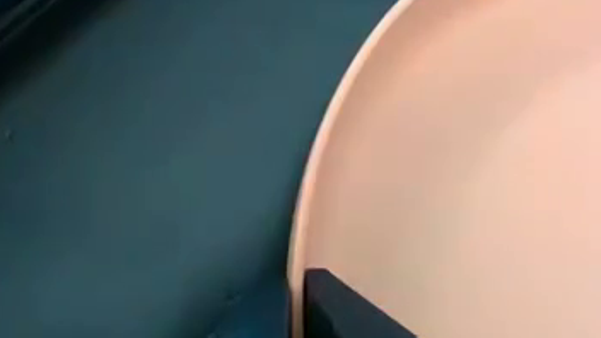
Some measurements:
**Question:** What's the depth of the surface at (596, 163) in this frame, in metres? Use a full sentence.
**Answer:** The surface at (596, 163) has a depth from the camera of 0.128 meters.

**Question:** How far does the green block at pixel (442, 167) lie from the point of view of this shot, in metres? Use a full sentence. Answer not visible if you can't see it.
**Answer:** not visible

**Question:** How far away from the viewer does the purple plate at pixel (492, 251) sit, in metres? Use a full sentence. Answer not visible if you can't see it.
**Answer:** not visible

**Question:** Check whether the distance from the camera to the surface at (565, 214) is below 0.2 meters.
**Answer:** Yep

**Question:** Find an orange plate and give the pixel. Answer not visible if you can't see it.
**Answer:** (542, 174)

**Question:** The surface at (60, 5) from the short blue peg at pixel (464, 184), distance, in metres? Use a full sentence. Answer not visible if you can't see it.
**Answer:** not visible

